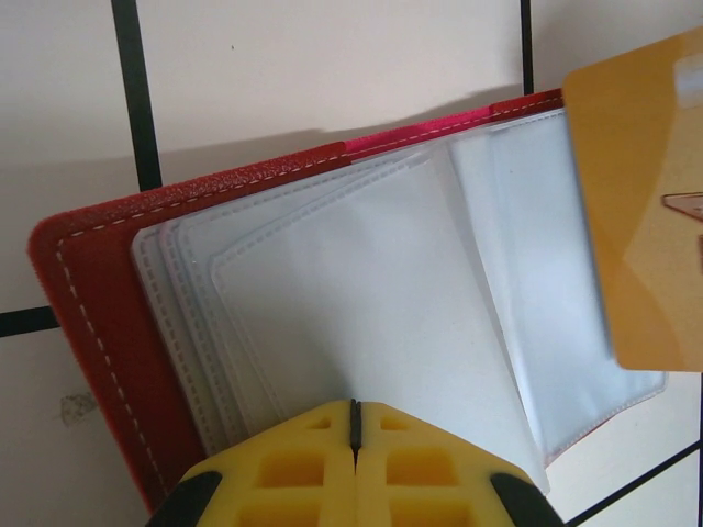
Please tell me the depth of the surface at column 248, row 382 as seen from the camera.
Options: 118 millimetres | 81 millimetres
81 millimetres

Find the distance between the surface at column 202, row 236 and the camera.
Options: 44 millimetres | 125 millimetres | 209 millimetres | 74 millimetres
74 millimetres

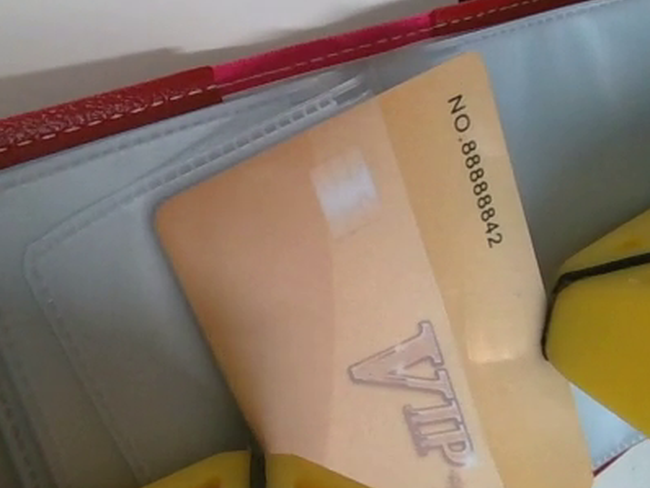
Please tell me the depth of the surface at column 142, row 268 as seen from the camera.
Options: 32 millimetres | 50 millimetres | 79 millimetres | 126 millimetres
79 millimetres

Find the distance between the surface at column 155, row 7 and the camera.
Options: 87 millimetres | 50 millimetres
87 millimetres

